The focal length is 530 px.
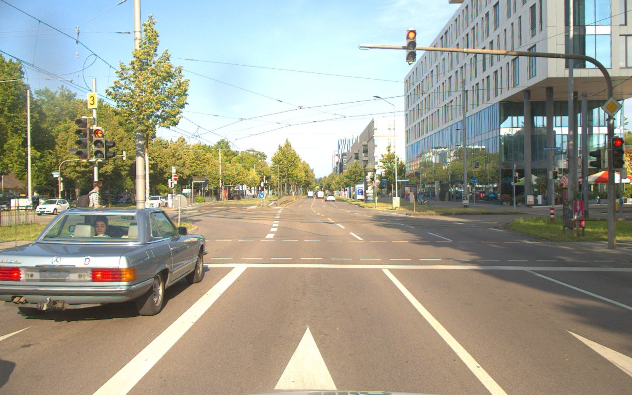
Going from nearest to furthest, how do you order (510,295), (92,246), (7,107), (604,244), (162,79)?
(92,246) → (510,295) → (604,244) → (162,79) → (7,107)

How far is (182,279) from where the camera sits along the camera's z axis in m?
7.80

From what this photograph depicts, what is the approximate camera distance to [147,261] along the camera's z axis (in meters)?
6.08

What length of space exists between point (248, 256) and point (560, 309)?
7651 mm

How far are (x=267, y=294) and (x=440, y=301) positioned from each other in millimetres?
2592

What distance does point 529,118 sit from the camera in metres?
51.1

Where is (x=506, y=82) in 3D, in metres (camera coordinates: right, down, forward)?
(19.23, -11.08, 55.30)

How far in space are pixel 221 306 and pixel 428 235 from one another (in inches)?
499

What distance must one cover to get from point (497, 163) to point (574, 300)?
53.0 meters

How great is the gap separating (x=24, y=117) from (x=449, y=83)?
5628 cm

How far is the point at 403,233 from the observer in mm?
19814

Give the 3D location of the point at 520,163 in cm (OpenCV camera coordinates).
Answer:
(2153, -322, 5747)

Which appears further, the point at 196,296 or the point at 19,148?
the point at 19,148

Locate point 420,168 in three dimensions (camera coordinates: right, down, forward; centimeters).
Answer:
(1286, -327, 6908)

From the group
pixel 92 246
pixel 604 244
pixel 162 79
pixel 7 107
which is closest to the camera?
pixel 92 246

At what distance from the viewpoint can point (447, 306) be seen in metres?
7.37

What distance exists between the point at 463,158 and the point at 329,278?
1736 inches

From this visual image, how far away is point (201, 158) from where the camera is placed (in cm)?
7338

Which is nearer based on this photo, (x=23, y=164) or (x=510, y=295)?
(x=510, y=295)

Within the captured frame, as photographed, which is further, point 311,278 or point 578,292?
point 311,278

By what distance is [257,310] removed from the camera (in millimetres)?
7099

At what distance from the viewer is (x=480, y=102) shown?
6393 centimetres

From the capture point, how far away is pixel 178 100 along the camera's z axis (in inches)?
740
